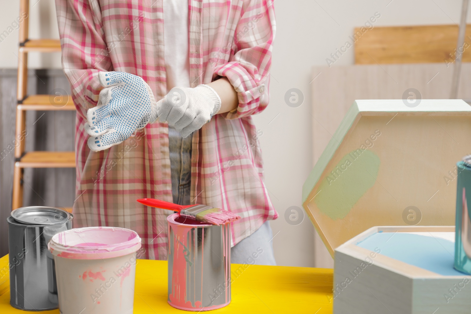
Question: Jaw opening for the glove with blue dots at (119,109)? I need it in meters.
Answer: Looks like 0.095 meters.

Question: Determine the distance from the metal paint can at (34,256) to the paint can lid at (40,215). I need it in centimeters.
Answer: My estimate is 6.7 centimeters.

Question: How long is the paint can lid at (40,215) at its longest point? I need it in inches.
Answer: About 3.7 inches.

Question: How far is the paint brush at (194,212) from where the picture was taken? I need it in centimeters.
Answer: Maybe 86.5 centimeters.

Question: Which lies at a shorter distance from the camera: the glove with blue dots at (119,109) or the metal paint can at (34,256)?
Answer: The metal paint can is closer.

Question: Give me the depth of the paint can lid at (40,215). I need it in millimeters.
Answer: Close to 891 millimeters.

